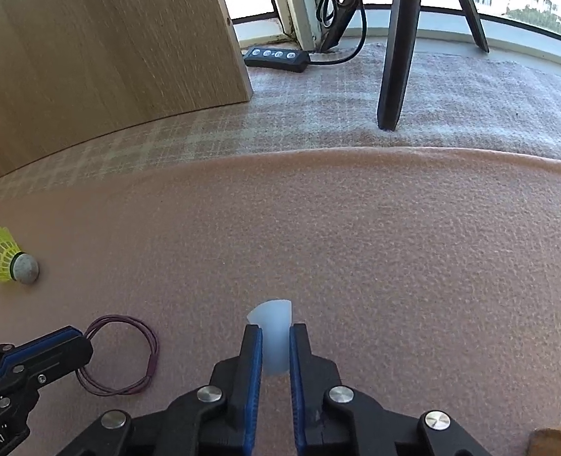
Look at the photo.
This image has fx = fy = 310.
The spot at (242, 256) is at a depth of 18 centimetres.
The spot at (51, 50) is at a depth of 21 centimetres.
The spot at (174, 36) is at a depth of 21 centimetres.
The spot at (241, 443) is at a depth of 6 centimetres.
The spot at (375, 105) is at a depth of 22 centimetres.
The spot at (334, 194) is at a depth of 18 centimetres.
